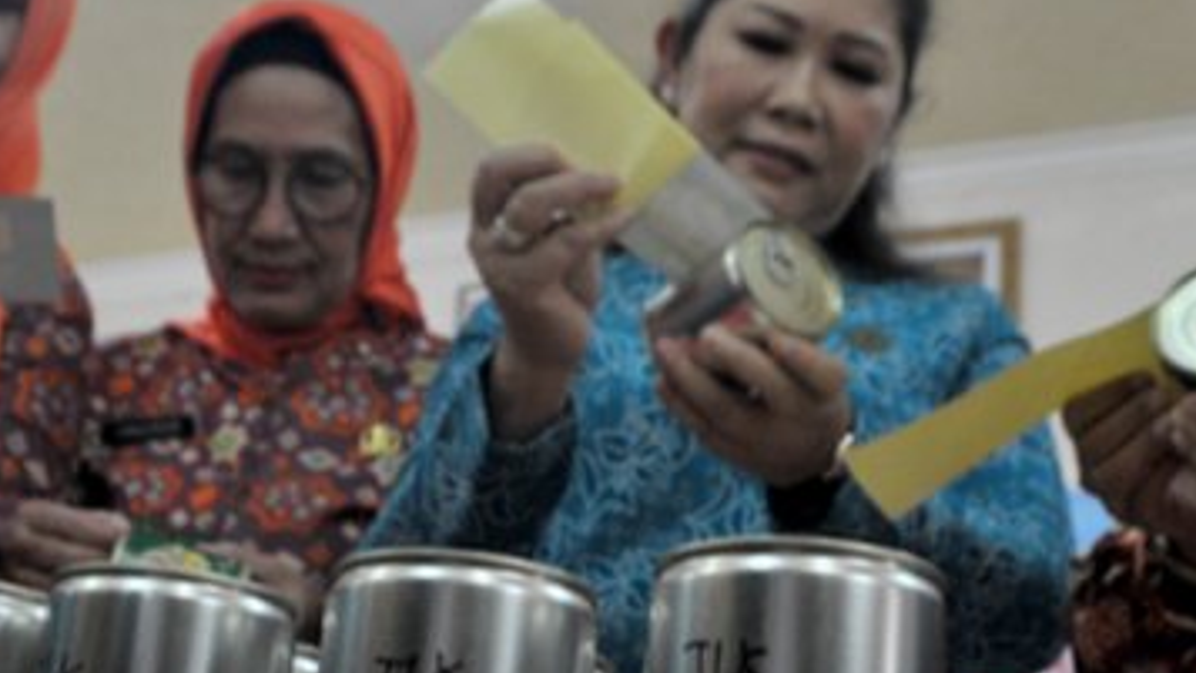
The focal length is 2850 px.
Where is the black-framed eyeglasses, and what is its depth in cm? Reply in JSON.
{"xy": [299, 182], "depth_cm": 190.6}
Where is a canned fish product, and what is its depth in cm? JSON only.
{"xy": [755, 289], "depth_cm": 123.3}
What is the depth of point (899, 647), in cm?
90.6
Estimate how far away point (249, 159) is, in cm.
190.6
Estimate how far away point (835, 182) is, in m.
1.55
